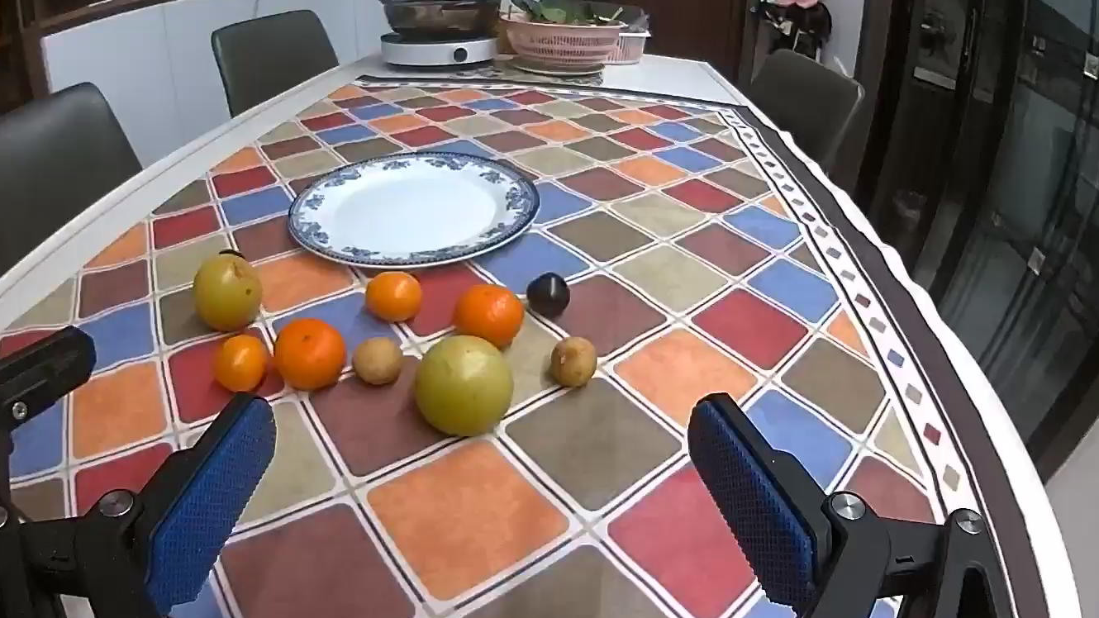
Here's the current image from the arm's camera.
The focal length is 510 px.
**Question:** Let's figure out how wide the large green fruit at 462,382 is. Answer in inches. Return JSON.
**Answer:** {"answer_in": 1.8}

**Question:** The orange citrus fruit at 489,311 or the large green fruit at 462,382, farther from camera? Return JSON.
**Answer:** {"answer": "orange citrus fruit"}

